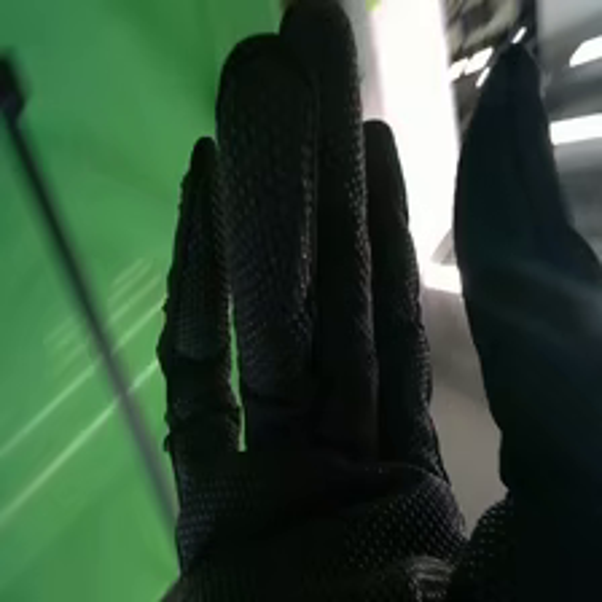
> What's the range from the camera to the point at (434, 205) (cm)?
285.3 cm
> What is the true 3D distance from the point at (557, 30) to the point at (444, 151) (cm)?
257.1 cm
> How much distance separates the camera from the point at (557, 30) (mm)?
4009 mm
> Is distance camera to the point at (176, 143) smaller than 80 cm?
No
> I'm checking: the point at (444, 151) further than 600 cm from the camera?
No
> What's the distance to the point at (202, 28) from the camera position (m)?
1.149 m
